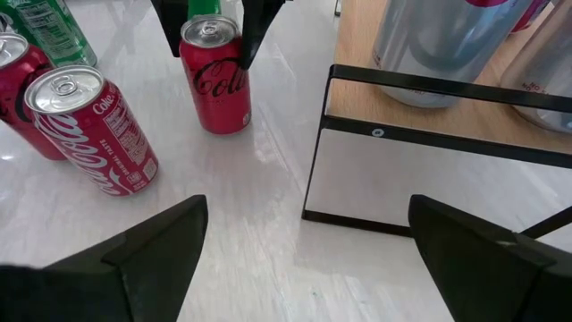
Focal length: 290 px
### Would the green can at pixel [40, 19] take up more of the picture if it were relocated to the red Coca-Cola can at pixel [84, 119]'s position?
yes

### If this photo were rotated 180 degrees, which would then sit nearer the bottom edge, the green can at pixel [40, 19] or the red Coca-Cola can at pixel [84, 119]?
the green can

